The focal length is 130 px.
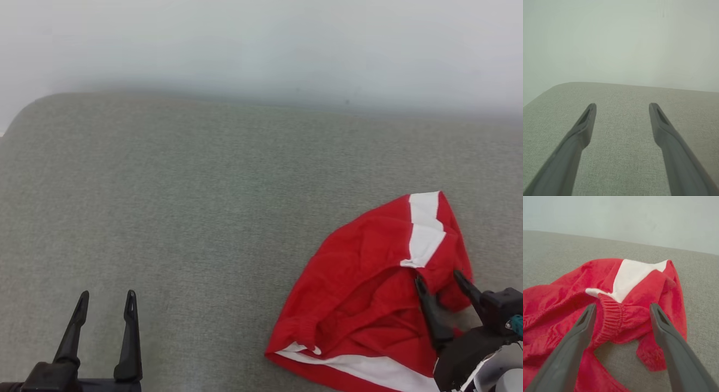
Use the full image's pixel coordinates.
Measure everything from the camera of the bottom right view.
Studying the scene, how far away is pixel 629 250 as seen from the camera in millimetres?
339

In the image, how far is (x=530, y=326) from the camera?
0.501ft

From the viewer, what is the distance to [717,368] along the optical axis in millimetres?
120

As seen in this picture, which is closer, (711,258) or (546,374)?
(546,374)

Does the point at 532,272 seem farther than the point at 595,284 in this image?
Yes

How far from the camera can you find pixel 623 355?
138 millimetres

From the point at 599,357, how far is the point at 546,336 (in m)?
0.06

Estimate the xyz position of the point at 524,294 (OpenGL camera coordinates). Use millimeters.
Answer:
(-127, -1, -179)

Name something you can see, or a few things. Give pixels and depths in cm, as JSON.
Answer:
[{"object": "ribbed waistband", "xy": [612, 318], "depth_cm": 11.5}]

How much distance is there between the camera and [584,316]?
0.10 meters

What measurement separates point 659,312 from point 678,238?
0.45 metres

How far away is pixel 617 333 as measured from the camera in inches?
4.72

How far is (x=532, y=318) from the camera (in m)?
0.15

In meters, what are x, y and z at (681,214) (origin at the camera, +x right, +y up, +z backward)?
(0.191, 0.249, -0.422)

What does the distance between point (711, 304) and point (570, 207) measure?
601 mm

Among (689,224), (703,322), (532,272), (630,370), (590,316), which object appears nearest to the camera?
(590,316)

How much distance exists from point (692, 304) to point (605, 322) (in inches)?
5.29

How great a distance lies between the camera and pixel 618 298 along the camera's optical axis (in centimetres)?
13.9
